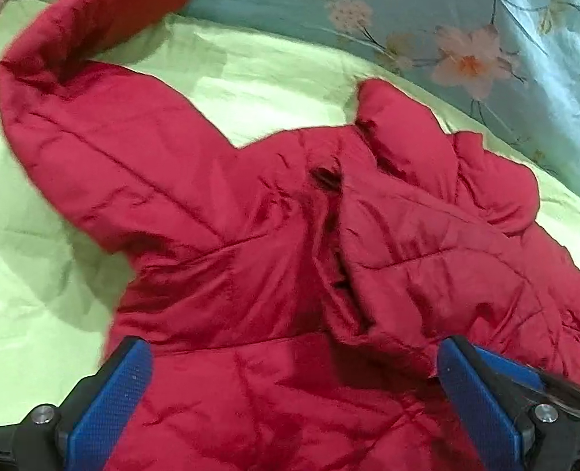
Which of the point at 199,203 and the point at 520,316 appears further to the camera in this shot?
the point at 520,316

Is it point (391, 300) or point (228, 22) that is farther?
point (228, 22)

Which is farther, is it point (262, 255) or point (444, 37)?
point (444, 37)

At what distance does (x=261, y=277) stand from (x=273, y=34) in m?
0.302

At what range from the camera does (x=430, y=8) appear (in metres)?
0.300

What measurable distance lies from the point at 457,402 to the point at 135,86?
0.227 meters

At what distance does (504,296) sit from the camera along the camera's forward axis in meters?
0.211

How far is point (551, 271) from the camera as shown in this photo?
1.060ft

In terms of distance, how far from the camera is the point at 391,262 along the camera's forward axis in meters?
0.198

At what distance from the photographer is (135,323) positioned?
0.158 m

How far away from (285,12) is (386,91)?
140mm

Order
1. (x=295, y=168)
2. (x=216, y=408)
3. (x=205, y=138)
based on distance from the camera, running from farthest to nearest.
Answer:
1. (x=295, y=168)
2. (x=205, y=138)
3. (x=216, y=408)

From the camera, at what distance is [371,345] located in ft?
0.593

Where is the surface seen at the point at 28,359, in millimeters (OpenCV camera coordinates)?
(-164, 77, 167)

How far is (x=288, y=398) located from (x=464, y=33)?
1.284 ft

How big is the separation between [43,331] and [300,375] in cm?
16.3

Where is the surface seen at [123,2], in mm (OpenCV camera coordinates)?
(-128, -179, 207)

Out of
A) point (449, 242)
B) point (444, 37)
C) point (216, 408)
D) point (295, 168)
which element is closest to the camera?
point (216, 408)

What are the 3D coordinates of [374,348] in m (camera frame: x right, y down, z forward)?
(0.045, 0.061, 0.182)

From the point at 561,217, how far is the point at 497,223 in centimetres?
22.6

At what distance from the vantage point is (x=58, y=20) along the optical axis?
15.1 centimetres

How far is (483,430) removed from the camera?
0.240ft

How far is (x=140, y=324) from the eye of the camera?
0.518ft
